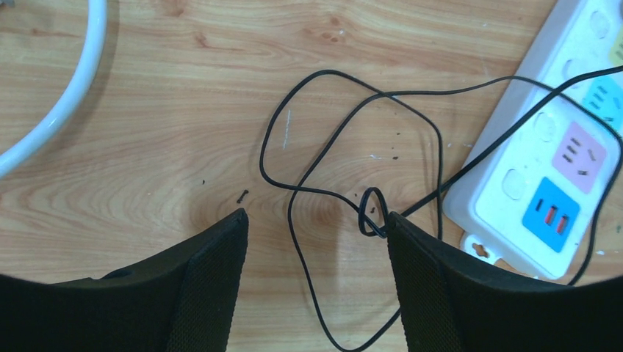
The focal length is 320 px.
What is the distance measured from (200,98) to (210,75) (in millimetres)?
14

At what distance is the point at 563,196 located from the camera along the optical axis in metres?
0.187

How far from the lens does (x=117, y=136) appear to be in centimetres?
15.9

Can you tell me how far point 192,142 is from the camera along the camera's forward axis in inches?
6.61

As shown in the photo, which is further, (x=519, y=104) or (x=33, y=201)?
(x=519, y=104)

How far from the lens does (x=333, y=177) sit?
0.608ft

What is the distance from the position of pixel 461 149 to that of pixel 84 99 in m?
0.218

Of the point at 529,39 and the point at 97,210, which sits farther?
the point at 529,39

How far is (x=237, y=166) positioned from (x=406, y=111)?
0.357 feet

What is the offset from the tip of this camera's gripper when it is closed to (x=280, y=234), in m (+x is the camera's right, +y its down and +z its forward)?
(-0.020, 0.012, 0.027)

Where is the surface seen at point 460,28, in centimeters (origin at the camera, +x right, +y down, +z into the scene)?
(9.6, -10.2, 21.2)

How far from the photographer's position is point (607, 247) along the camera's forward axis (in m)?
0.233

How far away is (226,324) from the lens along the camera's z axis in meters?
0.118

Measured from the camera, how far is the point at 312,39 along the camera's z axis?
0.187 m

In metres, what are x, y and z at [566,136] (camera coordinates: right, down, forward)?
(0.150, -0.026, 0.189)

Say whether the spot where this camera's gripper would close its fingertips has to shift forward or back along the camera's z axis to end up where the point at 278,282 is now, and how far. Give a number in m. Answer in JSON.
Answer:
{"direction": "forward", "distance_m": 0.025}

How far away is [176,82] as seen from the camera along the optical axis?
167 millimetres

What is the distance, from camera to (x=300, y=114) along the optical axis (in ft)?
0.599

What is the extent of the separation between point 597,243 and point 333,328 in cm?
20.7

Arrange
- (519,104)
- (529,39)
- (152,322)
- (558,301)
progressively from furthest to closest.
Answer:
1. (529,39)
2. (519,104)
3. (152,322)
4. (558,301)

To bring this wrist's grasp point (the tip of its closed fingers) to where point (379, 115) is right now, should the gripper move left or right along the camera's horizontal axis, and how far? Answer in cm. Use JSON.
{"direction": "right", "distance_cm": 3.9}

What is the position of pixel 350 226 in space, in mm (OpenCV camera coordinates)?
(19, 27, 186)

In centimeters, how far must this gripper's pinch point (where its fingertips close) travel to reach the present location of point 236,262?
4.1

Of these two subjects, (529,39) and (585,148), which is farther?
(529,39)

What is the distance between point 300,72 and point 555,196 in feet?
0.546

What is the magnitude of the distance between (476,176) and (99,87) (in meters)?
0.207

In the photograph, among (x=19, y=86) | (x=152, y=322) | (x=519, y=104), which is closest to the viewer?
(x=152, y=322)
